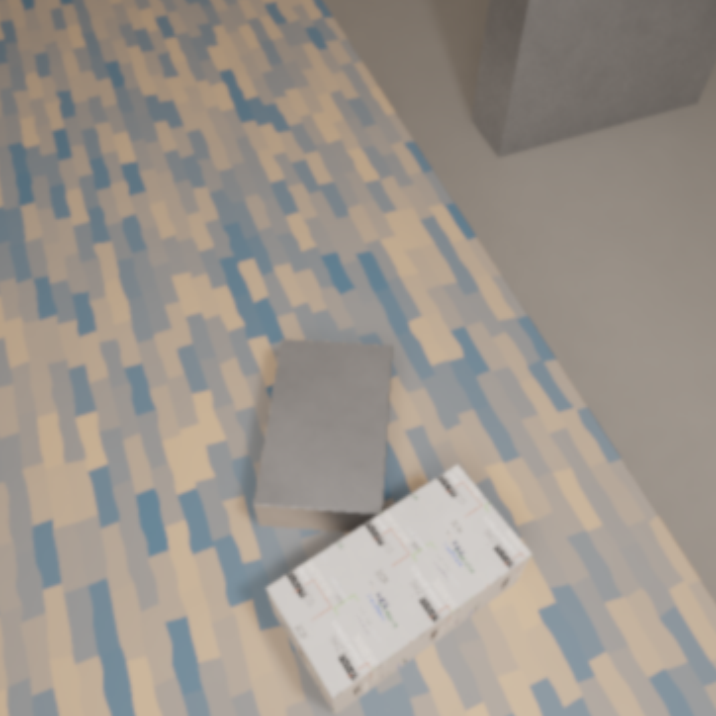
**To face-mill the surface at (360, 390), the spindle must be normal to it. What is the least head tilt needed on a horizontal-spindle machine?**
90 deg.

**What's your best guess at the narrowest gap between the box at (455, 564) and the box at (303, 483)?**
6mm.

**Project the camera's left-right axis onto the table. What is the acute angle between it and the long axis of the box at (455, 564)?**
34 deg.

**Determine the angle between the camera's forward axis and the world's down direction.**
34 deg.

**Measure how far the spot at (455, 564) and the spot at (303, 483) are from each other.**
128mm.

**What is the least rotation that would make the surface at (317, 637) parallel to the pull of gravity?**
90 deg.

